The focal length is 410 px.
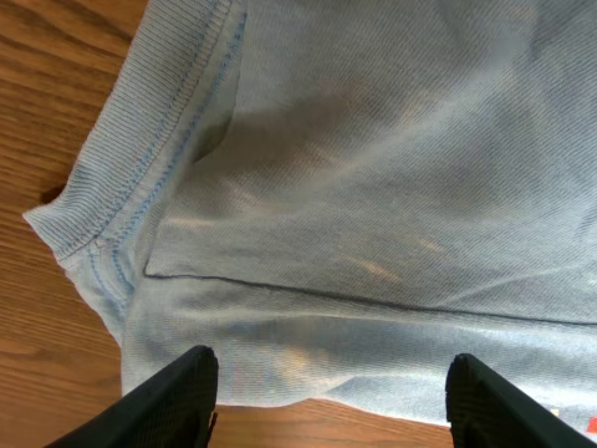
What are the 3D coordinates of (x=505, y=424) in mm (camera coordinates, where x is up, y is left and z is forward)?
(-33, -34, 63)

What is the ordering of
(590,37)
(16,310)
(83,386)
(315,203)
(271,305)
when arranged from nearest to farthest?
(590,37)
(315,203)
(271,305)
(16,310)
(83,386)

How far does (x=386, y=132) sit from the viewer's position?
0.343ft

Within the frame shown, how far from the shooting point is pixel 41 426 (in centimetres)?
24.4

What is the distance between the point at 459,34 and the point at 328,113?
36mm

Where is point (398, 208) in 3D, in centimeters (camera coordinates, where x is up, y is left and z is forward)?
(0.5, -3.0, 11.7)

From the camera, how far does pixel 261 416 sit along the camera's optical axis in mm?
199

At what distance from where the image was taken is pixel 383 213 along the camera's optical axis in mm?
119

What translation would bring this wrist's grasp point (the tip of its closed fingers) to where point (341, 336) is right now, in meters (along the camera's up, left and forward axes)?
(-0.008, -0.009, 0.056)

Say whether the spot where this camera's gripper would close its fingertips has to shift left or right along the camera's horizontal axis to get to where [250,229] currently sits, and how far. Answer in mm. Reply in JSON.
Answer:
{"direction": "left", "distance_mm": 23}

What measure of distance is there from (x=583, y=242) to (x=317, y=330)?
0.093 metres

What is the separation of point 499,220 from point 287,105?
2.71 inches

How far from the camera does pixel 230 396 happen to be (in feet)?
0.574

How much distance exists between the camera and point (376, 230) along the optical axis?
12.3 centimetres

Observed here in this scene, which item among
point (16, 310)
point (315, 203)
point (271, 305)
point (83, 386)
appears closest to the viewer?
point (315, 203)

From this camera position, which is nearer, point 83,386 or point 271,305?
point 271,305

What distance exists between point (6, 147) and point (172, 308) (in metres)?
0.074

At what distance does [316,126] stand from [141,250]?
77 millimetres

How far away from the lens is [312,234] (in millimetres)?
127

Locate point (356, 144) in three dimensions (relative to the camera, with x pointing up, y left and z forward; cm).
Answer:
(2.1, -1.6, 10.8)

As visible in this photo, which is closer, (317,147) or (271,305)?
(317,147)

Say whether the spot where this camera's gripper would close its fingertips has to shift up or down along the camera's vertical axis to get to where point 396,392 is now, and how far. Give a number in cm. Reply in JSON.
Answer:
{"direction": "down", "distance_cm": 3.7}

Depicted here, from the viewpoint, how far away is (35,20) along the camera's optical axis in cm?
10.6

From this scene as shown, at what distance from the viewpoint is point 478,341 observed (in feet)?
0.472

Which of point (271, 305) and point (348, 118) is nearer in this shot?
point (348, 118)

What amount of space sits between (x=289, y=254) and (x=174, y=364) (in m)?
0.057

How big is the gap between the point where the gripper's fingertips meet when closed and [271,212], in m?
0.050
